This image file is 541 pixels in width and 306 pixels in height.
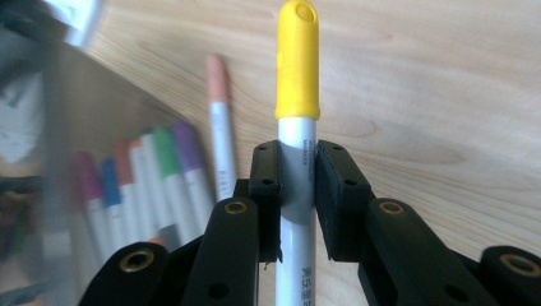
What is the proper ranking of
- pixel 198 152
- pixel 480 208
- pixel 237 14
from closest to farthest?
pixel 480 208
pixel 198 152
pixel 237 14

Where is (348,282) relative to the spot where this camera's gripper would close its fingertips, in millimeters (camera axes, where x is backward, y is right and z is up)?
(-58, 40, -74)

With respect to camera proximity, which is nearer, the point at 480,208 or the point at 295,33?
the point at 295,33

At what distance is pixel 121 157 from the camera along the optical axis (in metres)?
0.245

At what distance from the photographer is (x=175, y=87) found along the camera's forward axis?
10.14 inches

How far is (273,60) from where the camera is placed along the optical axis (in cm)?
22.1

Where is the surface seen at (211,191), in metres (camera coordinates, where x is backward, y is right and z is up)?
(-0.209, -0.044, -0.030)

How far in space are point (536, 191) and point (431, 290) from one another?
5.75 inches

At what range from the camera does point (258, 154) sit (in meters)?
0.094

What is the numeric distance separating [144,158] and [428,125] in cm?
21.1

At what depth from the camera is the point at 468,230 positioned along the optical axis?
0.151 metres

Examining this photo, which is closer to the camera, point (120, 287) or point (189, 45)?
point (120, 287)

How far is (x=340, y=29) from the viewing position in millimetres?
203

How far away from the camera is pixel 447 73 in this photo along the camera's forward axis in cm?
16.9

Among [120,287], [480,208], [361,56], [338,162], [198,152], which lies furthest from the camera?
[198,152]

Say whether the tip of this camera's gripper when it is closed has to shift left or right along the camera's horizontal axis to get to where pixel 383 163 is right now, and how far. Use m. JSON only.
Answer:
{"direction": "right", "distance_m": 0.063}

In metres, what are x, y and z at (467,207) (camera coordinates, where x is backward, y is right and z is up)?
(-0.153, 0.110, -0.030)

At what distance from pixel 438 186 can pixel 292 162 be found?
11.2 centimetres

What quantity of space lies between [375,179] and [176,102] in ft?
0.598

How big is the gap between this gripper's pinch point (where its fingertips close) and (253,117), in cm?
11.3

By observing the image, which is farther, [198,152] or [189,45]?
[189,45]

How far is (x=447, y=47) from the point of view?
0.172 meters

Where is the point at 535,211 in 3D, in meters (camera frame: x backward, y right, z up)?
(-0.141, 0.136, -0.030)

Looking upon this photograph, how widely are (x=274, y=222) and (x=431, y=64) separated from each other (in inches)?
6.22

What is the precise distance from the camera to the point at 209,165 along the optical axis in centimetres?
22.6

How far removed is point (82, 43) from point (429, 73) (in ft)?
1.220

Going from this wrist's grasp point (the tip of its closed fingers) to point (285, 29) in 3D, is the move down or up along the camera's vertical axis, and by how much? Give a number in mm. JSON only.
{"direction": "up", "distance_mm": 51}
